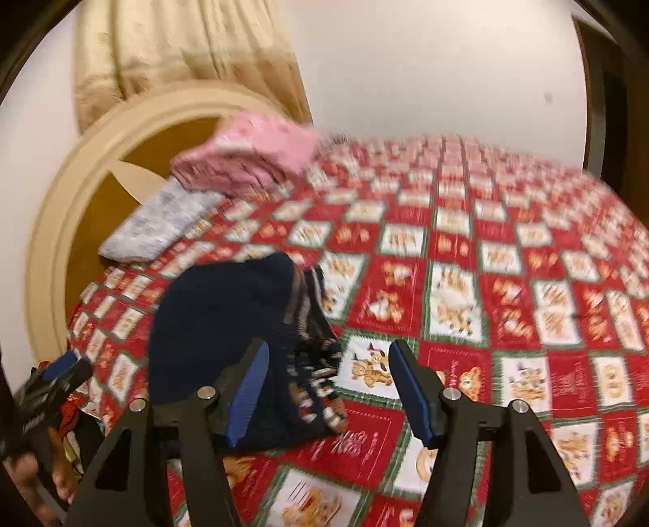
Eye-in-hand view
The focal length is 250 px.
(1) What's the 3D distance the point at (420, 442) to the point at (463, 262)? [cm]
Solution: roughly 29.2 cm
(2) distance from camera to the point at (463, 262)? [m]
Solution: roughly 0.366 m
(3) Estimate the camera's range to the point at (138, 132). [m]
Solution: roughly 0.601 m
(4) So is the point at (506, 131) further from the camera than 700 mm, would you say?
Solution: yes
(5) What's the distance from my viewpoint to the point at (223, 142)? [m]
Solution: roughly 0.733 m
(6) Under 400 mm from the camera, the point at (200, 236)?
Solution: no
